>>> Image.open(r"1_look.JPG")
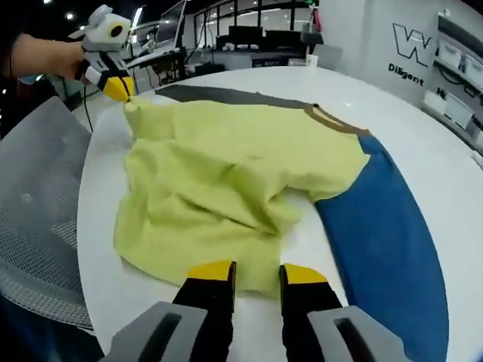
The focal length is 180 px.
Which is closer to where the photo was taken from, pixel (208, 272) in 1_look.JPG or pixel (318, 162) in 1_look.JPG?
pixel (208, 272) in 1_look.JPG
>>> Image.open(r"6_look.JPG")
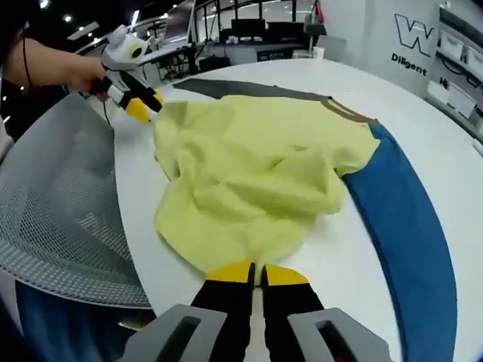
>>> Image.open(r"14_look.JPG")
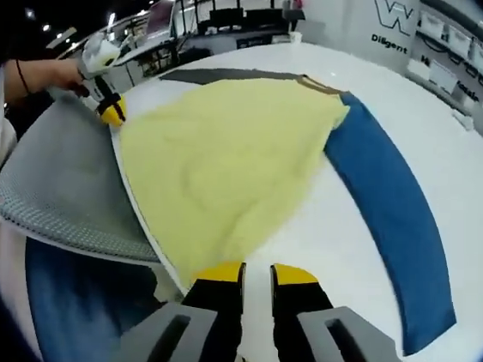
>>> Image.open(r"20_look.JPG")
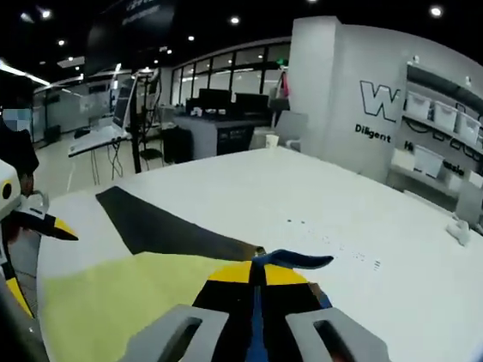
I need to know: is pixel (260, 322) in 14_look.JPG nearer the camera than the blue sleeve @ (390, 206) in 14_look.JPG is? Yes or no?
yes
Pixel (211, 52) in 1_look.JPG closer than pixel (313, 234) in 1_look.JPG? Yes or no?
no
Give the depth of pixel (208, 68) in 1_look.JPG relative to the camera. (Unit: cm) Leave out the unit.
236.6
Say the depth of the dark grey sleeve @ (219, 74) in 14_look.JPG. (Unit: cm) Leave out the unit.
44.4
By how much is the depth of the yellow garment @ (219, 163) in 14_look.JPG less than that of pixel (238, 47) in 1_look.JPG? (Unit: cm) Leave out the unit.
206.4
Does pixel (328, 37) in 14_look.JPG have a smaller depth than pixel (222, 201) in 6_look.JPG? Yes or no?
no
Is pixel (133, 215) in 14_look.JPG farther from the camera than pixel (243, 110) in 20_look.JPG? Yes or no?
no
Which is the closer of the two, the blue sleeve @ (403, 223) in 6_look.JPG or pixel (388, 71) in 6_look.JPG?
blue sleeve @ (403, 223) in 6_look.JPG
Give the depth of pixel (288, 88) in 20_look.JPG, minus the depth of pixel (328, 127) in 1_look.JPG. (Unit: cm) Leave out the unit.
210.4
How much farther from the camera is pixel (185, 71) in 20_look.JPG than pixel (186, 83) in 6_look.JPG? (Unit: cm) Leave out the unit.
501.6
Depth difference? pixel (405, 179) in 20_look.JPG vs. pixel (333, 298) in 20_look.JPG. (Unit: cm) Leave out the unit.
133.6
